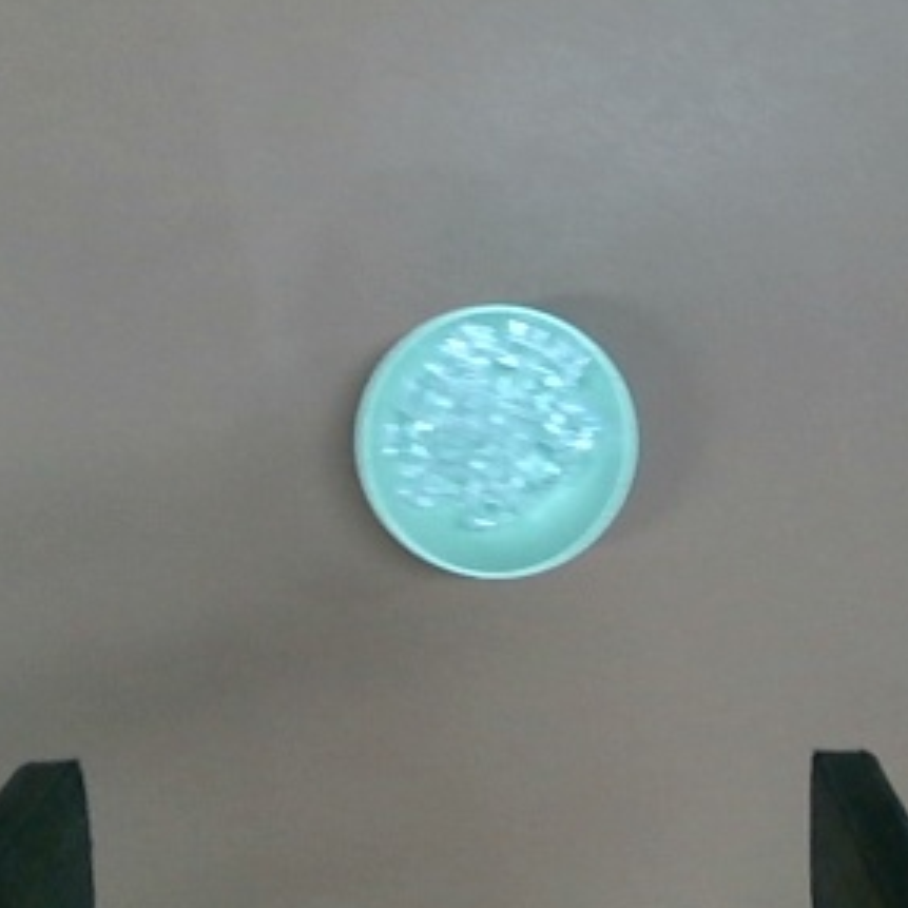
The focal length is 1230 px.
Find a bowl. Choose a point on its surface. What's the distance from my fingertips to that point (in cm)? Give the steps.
Where the fingertips would meet: pixel (451, 776), depth ~ 16.4 cm
Bowl: pixel (498, 561), depth ~ 61.8 cm
Forward = object depth - fingertip depth = 61.8 - 16.4 = 45.4 cm
Right of the fingertips ~ -0.6 cm
Down from the fingertips ~ 5.7 cm
Straight-line distance = sqrt(forward**2 + right**2 + down**2) = sqrt(45.4**2 + (-0.6)**2 + 5.7**2) = 45.8 cm
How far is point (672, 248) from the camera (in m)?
0.647
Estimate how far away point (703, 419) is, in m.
0.654
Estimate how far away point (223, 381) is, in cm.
63.9
